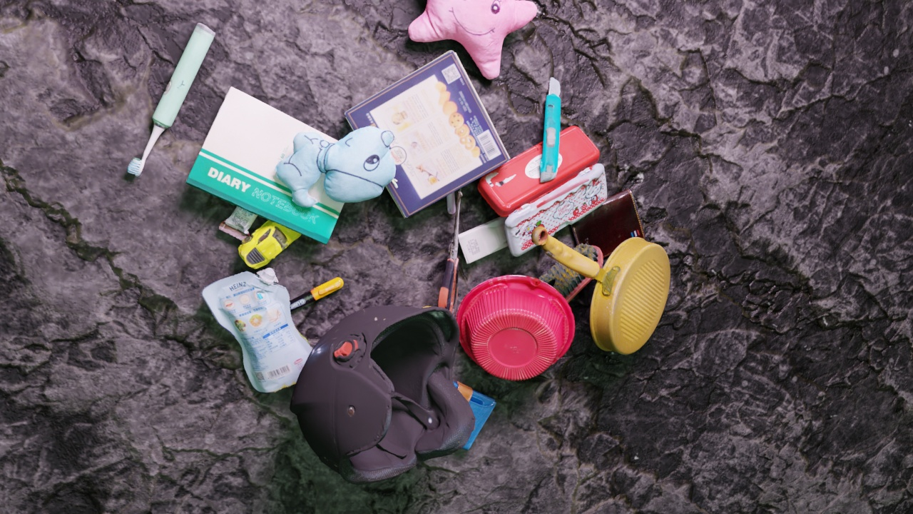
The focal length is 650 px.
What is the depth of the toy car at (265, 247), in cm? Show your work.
Edge pixels: (247, 265), (290, 229)
Physical size across the view ≈ 8.2 cm
Size in pixels = √((290 - 247)² + (265 - 229)²) = 56 px
Depth = focal length × physical size / size in pixels = 650 × 8.2 / 56 = 95.2 cm
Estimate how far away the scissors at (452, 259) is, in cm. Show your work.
Edge pixels: (457, 191), (446, 308)
Physical size across the view ≈ 18.1 cm
Size in pixels = √((457 - 446)² + (308 - 191)²) = 118 px
Depth = focal length × physical size / size in pixels = 650 × 18.1 / 118 = 99.7 cm
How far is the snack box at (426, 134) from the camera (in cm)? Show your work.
Edge pixels: (387, 186), (494, 125)
Physical size across the view ≈ 18.1 cm
Size in pixels = √((494 - 387)² + (186 - 125)²) = 123 px
Depth = focal length × physical size / size in pixels = 650 × 18.1 / 123 = 95.7 cm
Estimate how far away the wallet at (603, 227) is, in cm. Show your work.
Edge pixels: (575, 243), (637, 212)
Physical size across the view ≈ 11.8 cm
Size in pixels = √((637 - 575)² + (243 - 212)²) = 69 px
Depth = focal length × physical size / size in pixels = 650 × 11.8 / 69 = 111.2 cm
